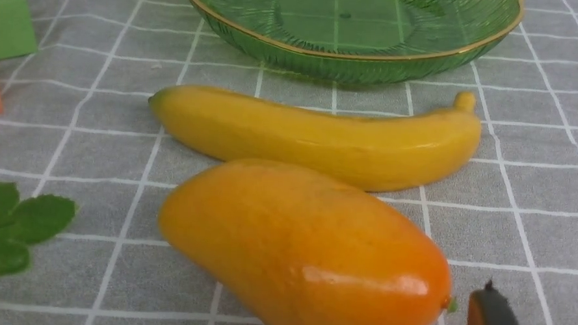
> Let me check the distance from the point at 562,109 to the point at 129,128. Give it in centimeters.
Around 26.1cm.
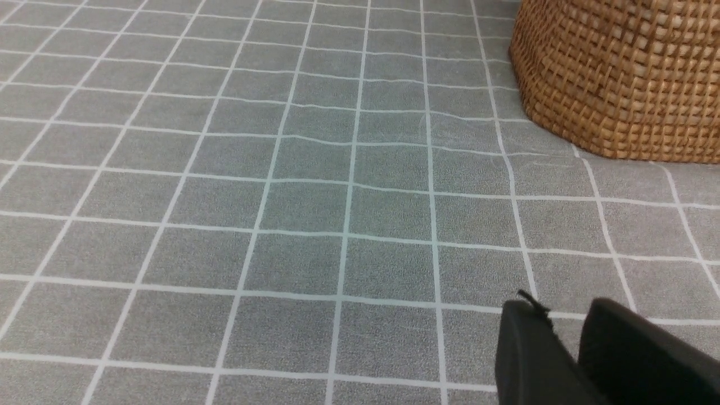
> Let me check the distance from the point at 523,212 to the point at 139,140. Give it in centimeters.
Around 23.5cm.
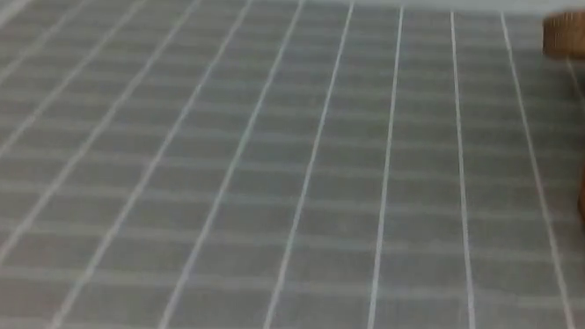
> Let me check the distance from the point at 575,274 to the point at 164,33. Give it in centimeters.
Around 42.1cm.
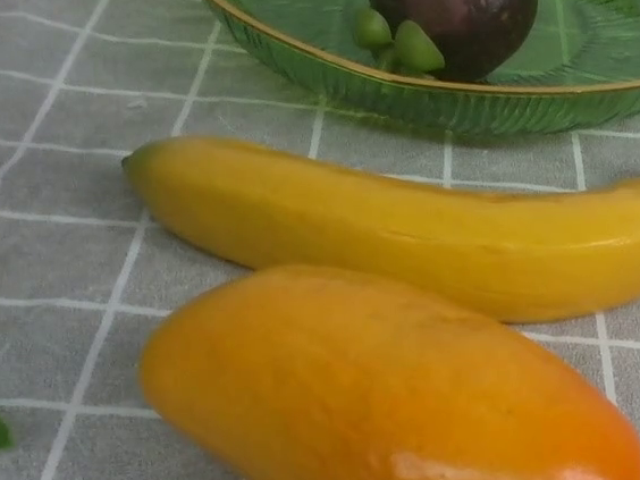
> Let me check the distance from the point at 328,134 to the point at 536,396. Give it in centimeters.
Around 19.2cm.
